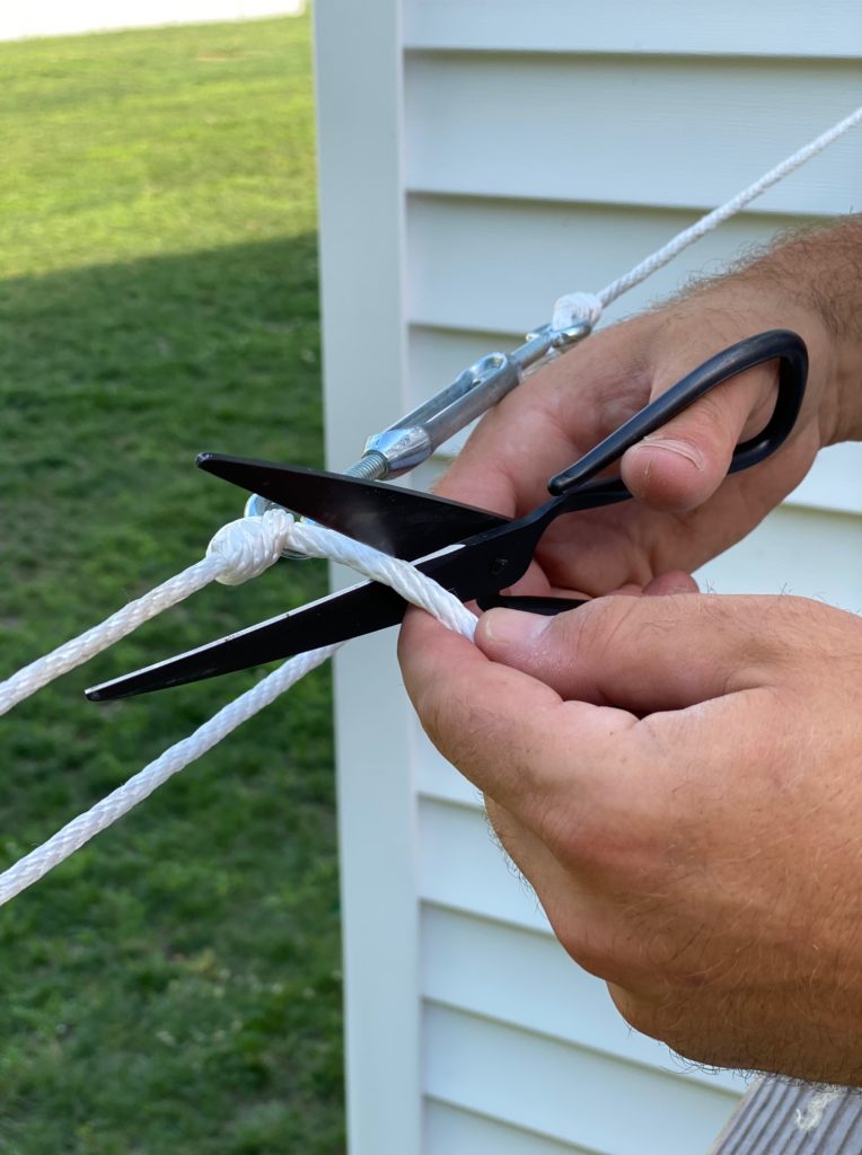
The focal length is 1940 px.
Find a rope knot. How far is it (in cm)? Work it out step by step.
Location: (251, 545)
Opposite edges: (217, 578), (291, 518)
Size in the image = sqrt((291 - 217)^2 + (578 - 518)^2) = 95 px
Real size: about 2.3 cm
Depth = focal length * real size / size in the image = 1940 * 2.3 / 95 = 47.0 cm
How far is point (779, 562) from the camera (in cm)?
75.4
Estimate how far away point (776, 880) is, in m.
0.42
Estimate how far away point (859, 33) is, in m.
0.66
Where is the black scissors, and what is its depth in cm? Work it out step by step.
Location: (450, 526)
Opposite edges: (87, 693), (803, 376)
Size in the image = sqrt((803 - 87)^2 + (693 - 376)^2) = 783 px
Real size: about 20.3 cm
Depth = focal length * real size / size in the image = 1940 * 20.3 / 783 = 50.3 cm
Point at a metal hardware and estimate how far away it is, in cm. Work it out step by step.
Location: (447, 412)
Opposite edges: (246, 516), (586, 322)
Size in the image = sqrt((586 - 246)^2 + (516 - 322)^2) = 391 px
Real size: about 10.9 cm
Depth = focal length * real size / size in the image = 1940 * 10.9 / 391 = 54.1 cm
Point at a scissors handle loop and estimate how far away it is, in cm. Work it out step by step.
Location: (696, 389)
Opposite edges: (547, 484), (807, 359)
Size in the image = sqrt((807 - 547)^2 + (484 - 359)^2) = 288 px
Real size: about 7.8 cm
Depth = focal length * real size / size in the image = 1940 * 7.8 / 288 = 52.5 cm
